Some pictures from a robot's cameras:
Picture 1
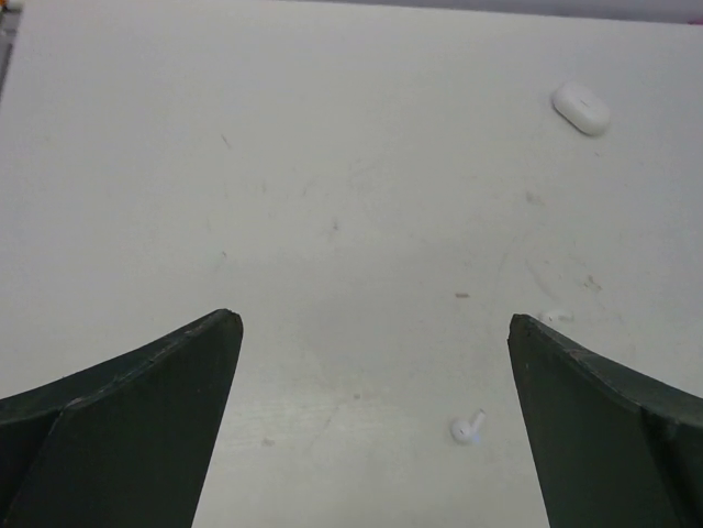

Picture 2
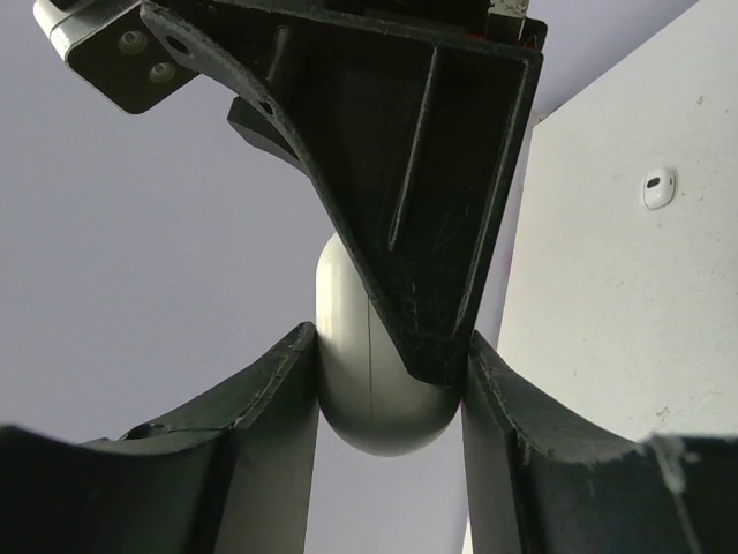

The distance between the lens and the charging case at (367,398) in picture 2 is 4.9 inches.
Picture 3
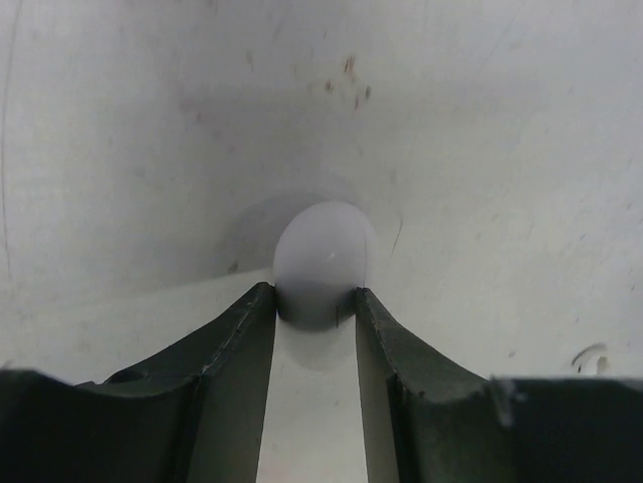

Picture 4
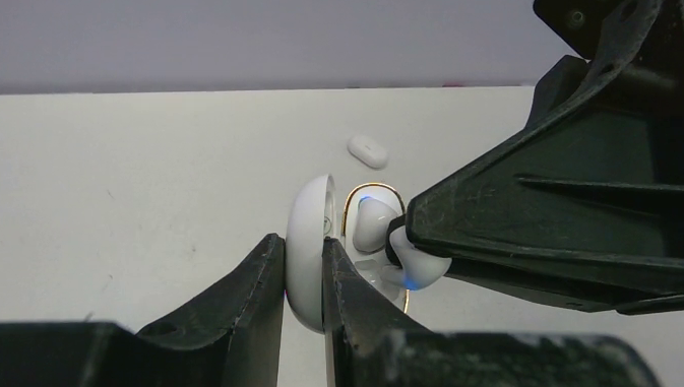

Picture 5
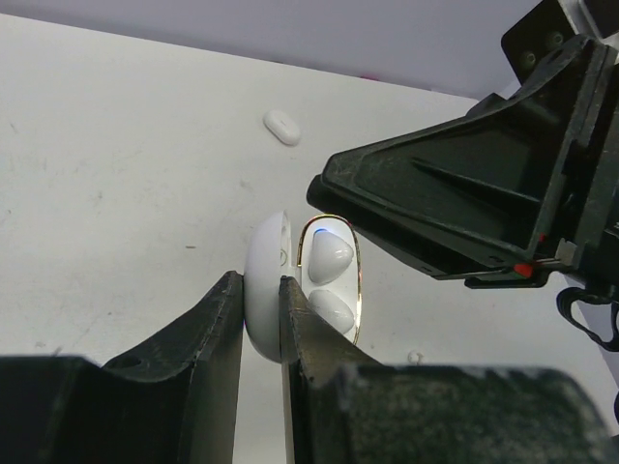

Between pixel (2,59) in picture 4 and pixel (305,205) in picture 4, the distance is 25.3 inches.
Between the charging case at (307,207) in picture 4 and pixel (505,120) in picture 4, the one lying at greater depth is pixel (505,120) in picture 4.
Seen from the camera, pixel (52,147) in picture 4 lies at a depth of 22.1 inches.
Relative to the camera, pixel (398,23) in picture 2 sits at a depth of 4.5 inches.
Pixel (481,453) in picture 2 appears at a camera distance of 4.0 inches.
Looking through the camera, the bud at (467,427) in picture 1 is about 13.9 inches away.
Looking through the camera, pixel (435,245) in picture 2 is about 4.7 inches away.
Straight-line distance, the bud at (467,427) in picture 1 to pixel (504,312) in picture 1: 4.1 inches.
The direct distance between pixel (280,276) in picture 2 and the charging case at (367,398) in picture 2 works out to 26.2 inches.
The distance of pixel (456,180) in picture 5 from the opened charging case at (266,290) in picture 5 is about 3.5 inches.
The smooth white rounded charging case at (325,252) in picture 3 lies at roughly 5.9 inches from the camera.
